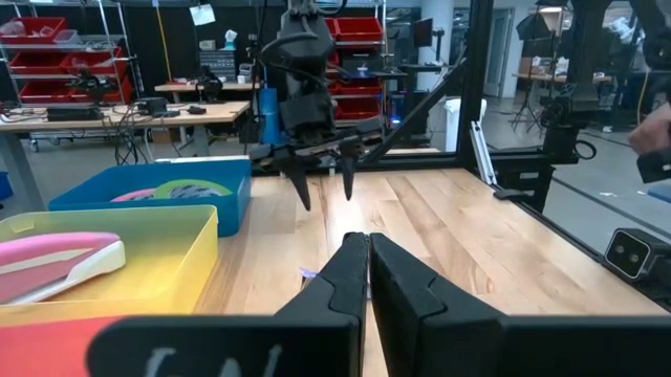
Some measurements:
**Tell which is farther away: point (542, 79) or point (45, 64).**
Point (542, 79).

**Tell me how far into the scene point (62, 333) sits, measured from the camera.**
About 0.244 m.

**between point (296, 70) and point (302, 221) which is further from camera**
Point (302, 221).

**Can you measure point (542, 79) to point (62, 333)?**
About 5.114 m.

**Which has the larger distance to the camera, point (597, 109) or point (145, 362)?**
Point (597, 109).

**If you stretched a string from point (145, 362) straight to point (597, 109), how long would it be?**
About 0.971 m.

**Tell me how far it is between point (45, 64) and point (302, 221).**
About 4.538 m.

